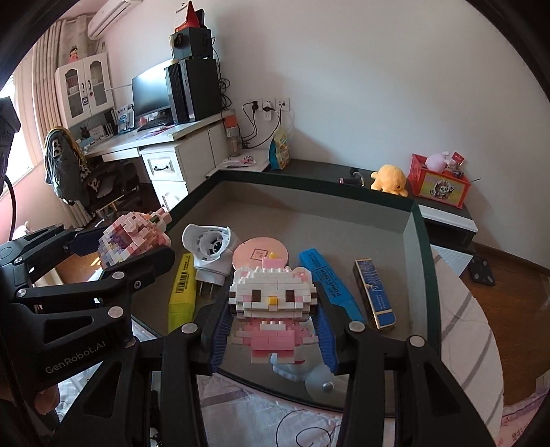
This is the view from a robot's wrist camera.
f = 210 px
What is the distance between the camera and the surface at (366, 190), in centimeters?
Around 23.4 centimeters.
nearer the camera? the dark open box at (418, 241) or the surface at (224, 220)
The dark open box at (418, 241).
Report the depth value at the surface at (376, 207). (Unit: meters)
Around 0.241 meters.
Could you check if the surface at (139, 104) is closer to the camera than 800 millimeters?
No.
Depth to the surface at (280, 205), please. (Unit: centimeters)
Around 29.5 centimeters.
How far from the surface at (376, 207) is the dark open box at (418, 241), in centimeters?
Around 7.4 centimeters.
